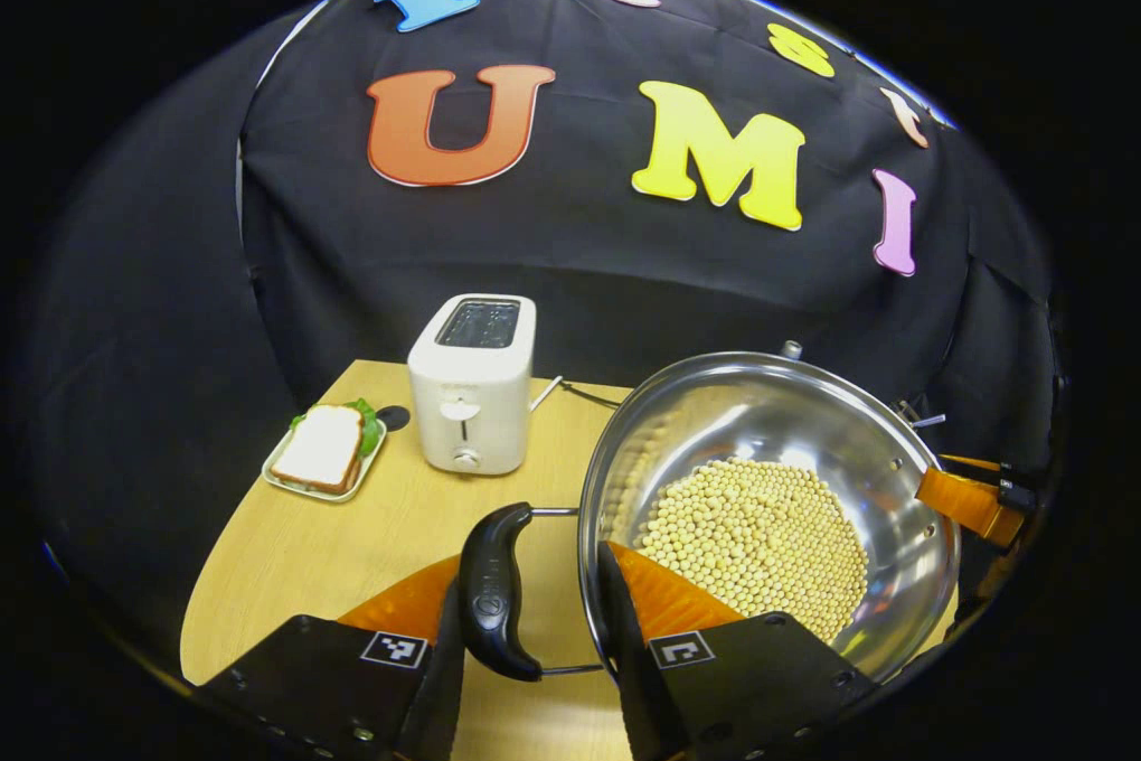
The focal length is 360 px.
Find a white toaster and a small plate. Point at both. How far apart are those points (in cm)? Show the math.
White toaster: pixel (470, 357), depth ≈ 32.2 cm
Small plate: pixel (281, 484), depth ≈ 31.0 cm
Offset across the image ≈ 27.6 cm
Depth offset = 32.2 - 31.0 = 1.2 cm
Straight-line distance = √(offset across the image² + depth offset²) = √(27.6² + 1.2²) = 27.6 cm
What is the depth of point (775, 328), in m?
0.610
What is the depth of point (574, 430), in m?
0.471
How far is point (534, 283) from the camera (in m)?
0.567
